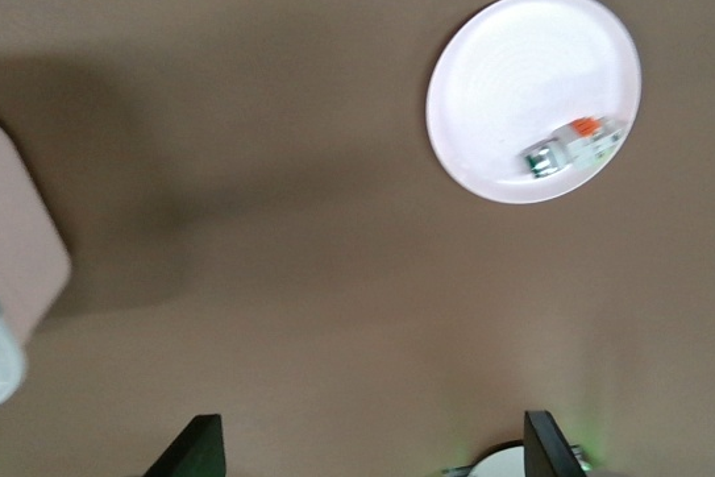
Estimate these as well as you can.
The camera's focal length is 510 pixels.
> Where does the white plate at (543, 59) sit laterally compared with the fingertips? Use m. Roughly is fine.
0.13 m right
> In the image seen by the wrist camera, must the arm shift upward or downward to aim at the white plate at (543, 59)?
up
> how far do I still have to push forward to be even with the white plate at (543, 59)
Use m. Roughly is fine.
approx. 0.29 m
